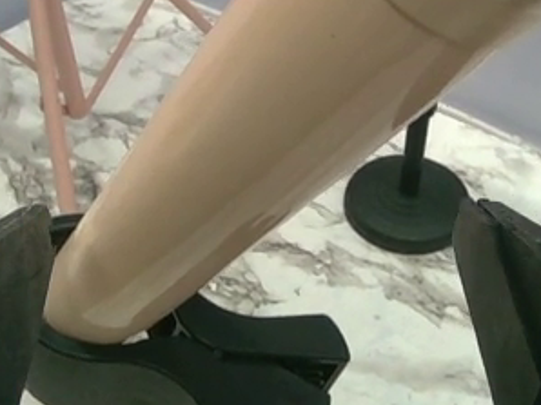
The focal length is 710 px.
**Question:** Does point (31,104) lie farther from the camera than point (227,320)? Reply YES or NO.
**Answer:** YES

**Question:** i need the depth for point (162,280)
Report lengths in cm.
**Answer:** The camera sees point (162,280) at a depth of 15.6 cm.

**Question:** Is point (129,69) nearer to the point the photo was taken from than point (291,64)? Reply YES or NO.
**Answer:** NO

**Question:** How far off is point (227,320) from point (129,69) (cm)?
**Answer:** distance from point (129,69) to point (227,320) is roughly 63.4 cm

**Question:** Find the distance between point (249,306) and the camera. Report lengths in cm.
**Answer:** The camera is separated from point (249,306) by 56.3 cm.

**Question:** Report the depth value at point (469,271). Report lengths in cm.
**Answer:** The range from the camera to point (469,271) is 15.4 cm.

